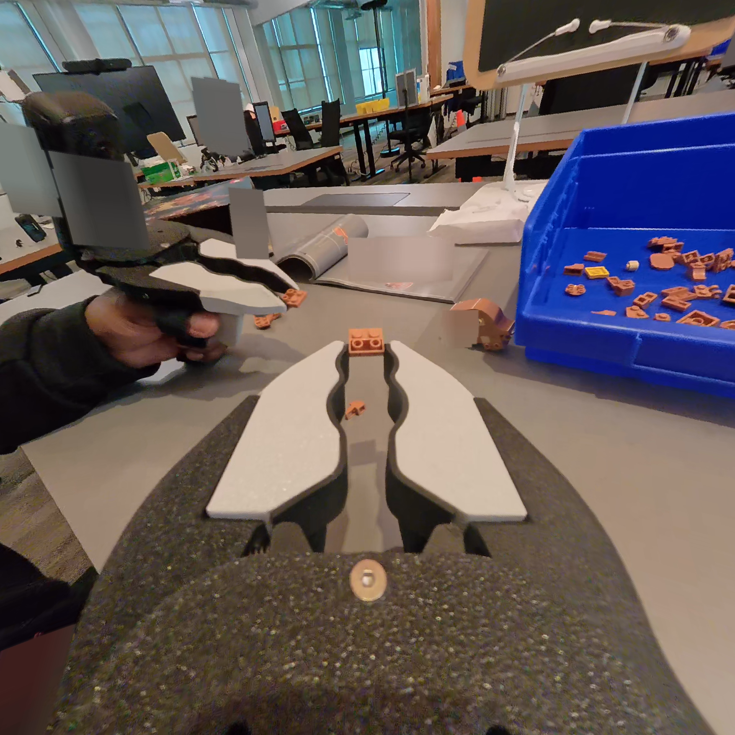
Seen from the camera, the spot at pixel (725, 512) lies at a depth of 15 cm.
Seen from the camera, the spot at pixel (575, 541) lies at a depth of 6 cm.
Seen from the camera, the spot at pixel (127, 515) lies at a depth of 20 cm.
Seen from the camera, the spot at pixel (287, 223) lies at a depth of 64 cm.
